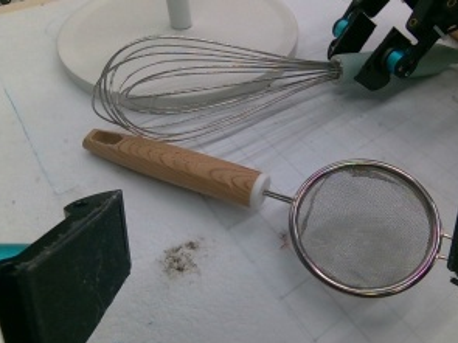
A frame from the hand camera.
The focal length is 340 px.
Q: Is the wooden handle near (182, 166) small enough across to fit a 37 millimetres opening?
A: Yes.
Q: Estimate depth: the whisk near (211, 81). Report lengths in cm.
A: 25.0 centimetres.
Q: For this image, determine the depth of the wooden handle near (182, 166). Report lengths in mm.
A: 187 millimetres.
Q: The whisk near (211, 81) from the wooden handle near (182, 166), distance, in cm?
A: 9.3 centimetres.
